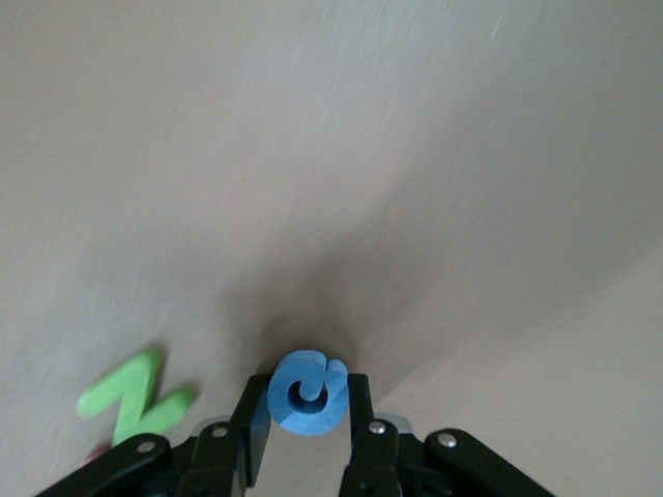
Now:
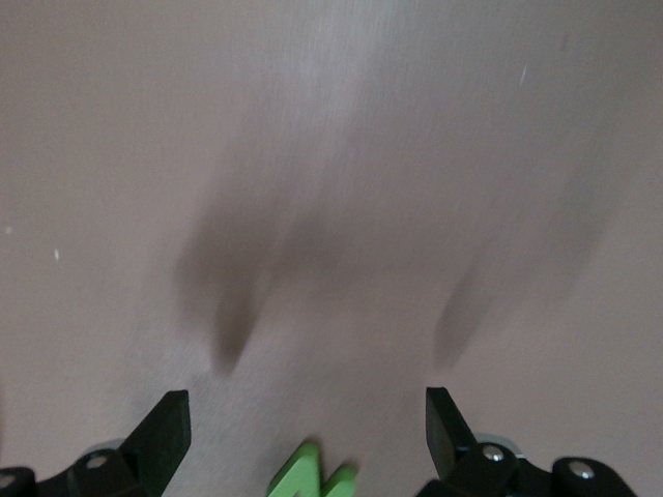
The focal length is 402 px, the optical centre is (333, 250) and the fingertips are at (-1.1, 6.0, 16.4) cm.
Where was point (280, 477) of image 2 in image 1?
[108, 376]
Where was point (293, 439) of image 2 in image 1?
[137, 338]
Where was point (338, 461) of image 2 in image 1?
[179, 378]
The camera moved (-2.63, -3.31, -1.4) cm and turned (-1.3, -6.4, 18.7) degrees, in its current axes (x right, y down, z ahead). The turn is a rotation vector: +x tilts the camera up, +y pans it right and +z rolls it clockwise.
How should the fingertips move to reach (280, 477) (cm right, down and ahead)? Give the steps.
Same point in image 1: (108, 376)
Lens distortion: small
Without the rotation = (108, 376) rotated by (1.3, 6.4, -18.7) degrees = (211, 415)
Shift in x = 211 − 280 = -69 px
Pixels from centre = 211 − 333 = -122 px
Depth = (focal length × move right − pixels from centre × move ahead) / shift = (402 × (-2.63) − (-122) × (-1.4)) / (-69) = (-1057.26 − 170.8) / (-69) = -1228.06 / (-69) = 17.8 cm
Right of the camera ≈ -2.4 cm
Down from the camera ≈ 10.2 cm
From the fingertips = (right, down, depth) − fingertips = (-2.4, 10.2, 17.8) − (-1.1, 6.0, 16.4) = (-1.3, 4.2, 1.4) cm
Between the fingers? no
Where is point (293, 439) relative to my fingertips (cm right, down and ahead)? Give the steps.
Same point in image 1: (137, 338)
Lens distortion: small
Without the rotation = (137, 338) rotated by (1.3, 6.4, -18.7) degrees = (225, 373)
Shift in x = 225 − 293 = -68 px
Pixels from centre = 225 − 333 = -108 px
Depth = (focal length × move right − pixels from centre × move ahead) / shift = (402 × (-2.63) − (-108) × (-1.4)) / (-68) = (-1057.26 − 151.2) / (-68) = -1208.46 / (-68) = 17.8 cm
Right of the camera = (x − centre x) × depth / focal length = (293 − 333) × 17.8 / 402 = -1.8 cm
Down from the camera = (y − centre y) × depth / focal length = (439 − 250) × 17.8 / 402 = 8.4 cm
From the fingertips = (right, down, depth) − fingertips = (-1.8, 8.4, 17.8) − (-1.1, 6.0, 16.4) = (-0.7, 2.4, 1.4) cm
Between the fingers? no
